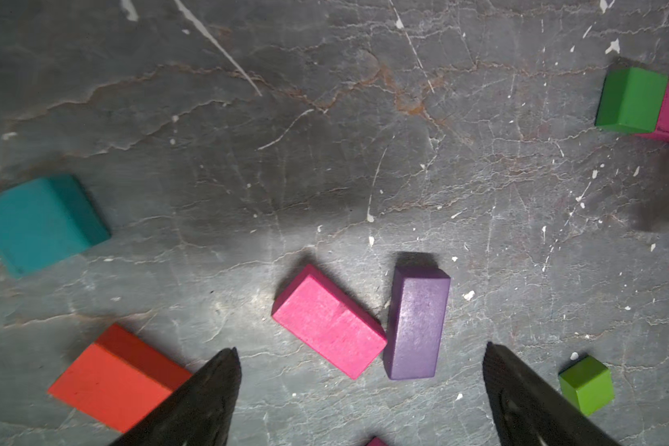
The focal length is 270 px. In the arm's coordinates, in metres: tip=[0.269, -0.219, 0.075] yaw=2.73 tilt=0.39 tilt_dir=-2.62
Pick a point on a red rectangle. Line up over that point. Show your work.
Red rectangle: at (115, 380)
Spot straight below the gripper: (341, 301)
Offset right in the image ~ -0.105 m
Offset up in the image ~ -0.025 m
Image right, in the arm's axes = (cos(yaw), sin(yaw)) = (cos(2.73), sin(2.73)) = (-0.916, 0.400)
Image up, in the arm's axes = (-sin(yaw), cos(yaw)) = (-0.400, -0.916)
Move = offset right * image right + offset up * image up = -0.105 * (-0.916, 0.400) + (-0.025) * (-0.400, -0.916) = (0.106, -0.019) m
New position = tip + move = (0.269, -0.219) + (0.106, -0.019) = (0.375, -0.238) m
Distance to move = sqrt(0.106**2 + (-0.019)**2) = 0.108 m
Already lined up (within 0.02 m)? 0.108 >= 0.02, so no
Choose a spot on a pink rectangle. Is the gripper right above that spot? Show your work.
Pink rectangle: at (329, 320)
Spot straight below the gripper: (341, 301)
Offset right in the image ~ -0.007 m
Offset up in the image ~ -0.009 m
Image right, in the arm's axes = (cos(yaw), sin(yaw)) = (cos(2.73), sin(2.73)) = (-0.916, 0.400)
Image up, in the arm's axes = (-sin(yaw), cos(yaw)) = (-0.400, -0.916)
Move = offset right * image right + offset up * image up = -0.007 * (-0.916, 0.400) + (-0.009) * (-0.400, -0.916) = (0.010, 0.005) m
New position = tip + move = (0.269, -0.219) + (0.010, 0.005) = (0.279, -0.214) m
Distance to move = sqrt(0.010**2 + 0.005**2) = 0.011 m
Lined up (within 0.02 m)? 0.011 < 0.02, so yes
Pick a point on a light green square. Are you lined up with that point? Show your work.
Light green square: at (586, 383)
Spot straight below the gripper: (341, 301)
Offset right in the image ~ 0.175 m
Offset up in the image ~ -0.079 m
Image right, in the arm's axes = (cos(yaw), sin(yaw)) = (cos(2.73), sin(2.73)) = (-0.916, 0.400)
Image up, in the arm's axes = (-sin(yaw), cos(yaw)) = (-0.400, -0.916)
Move = offset right * image right + offset up * image up = 0.175 * (-0.916, 0.400) + (-0.079) * (-0.400, -0.916) = (-0.129, 0.142) m
New position = tip + move = (0.269, -0.219) + (-0.129, 0.142) = (0.140, -0.077) m
Distance to move = sqrt((-0.129)**2 + 0.142**2) = 0.192 m
Lined up (within 0.02 m)? 0.192 >= 0.02, so no
